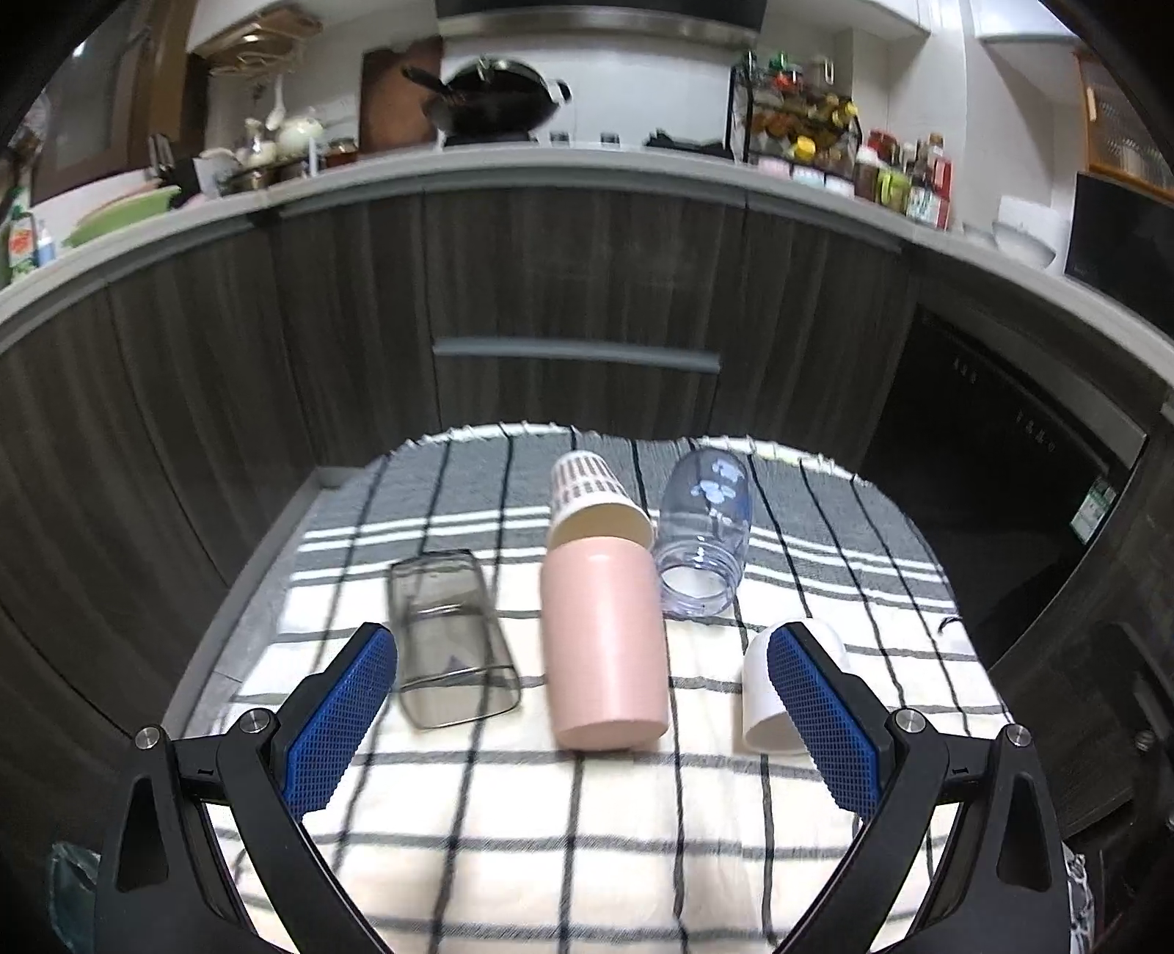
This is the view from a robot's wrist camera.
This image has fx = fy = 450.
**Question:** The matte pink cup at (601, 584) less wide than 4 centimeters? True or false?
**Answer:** false

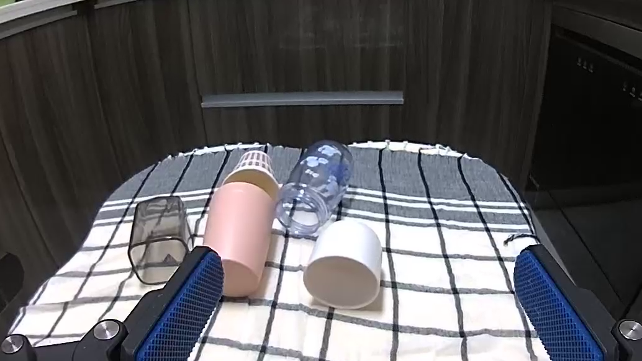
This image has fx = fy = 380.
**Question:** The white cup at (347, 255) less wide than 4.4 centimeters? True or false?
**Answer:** false

